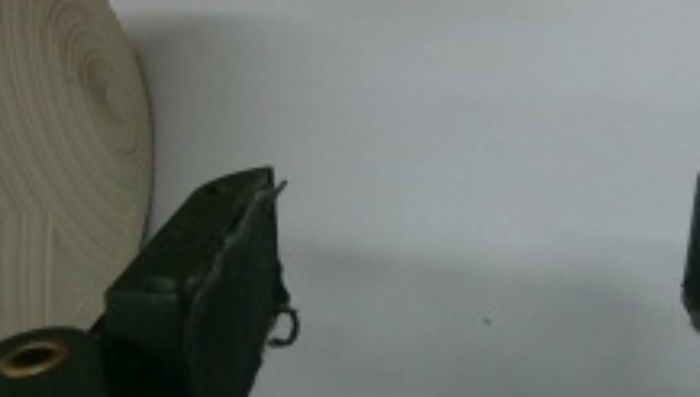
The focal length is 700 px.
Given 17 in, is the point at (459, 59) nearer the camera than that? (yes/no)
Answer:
yes
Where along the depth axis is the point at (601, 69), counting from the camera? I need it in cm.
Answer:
I'd say 16.5 cm.
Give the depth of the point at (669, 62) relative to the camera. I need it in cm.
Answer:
Approximately 16.0 cm.
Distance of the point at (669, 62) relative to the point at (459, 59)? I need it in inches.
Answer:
Looks like 2.0 in.
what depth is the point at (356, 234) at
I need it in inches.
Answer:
About 6.2 in.
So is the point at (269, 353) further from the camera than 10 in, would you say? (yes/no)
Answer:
no
